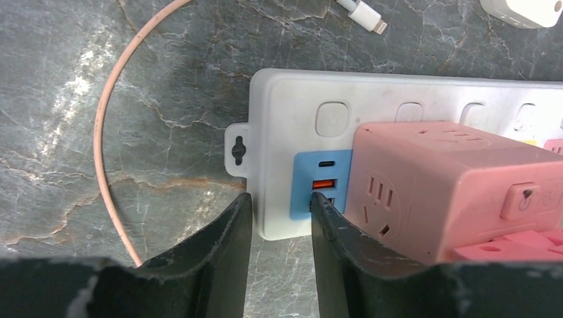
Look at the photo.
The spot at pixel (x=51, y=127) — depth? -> 5.1 inches
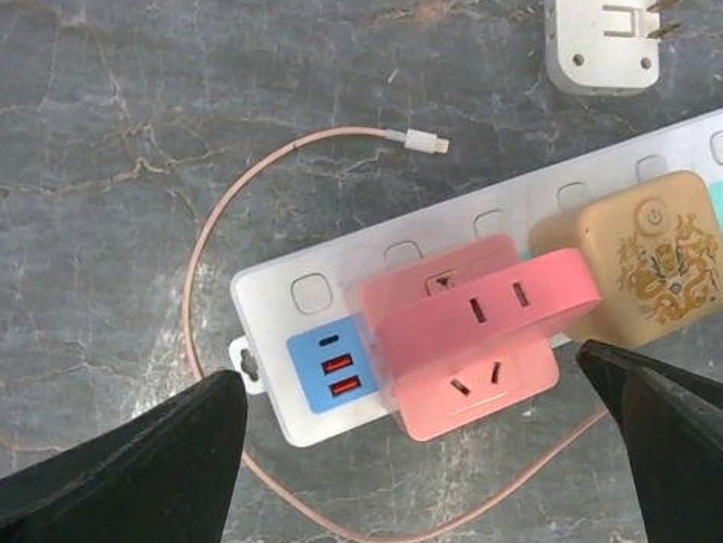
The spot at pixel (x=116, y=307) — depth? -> 12.0 inches
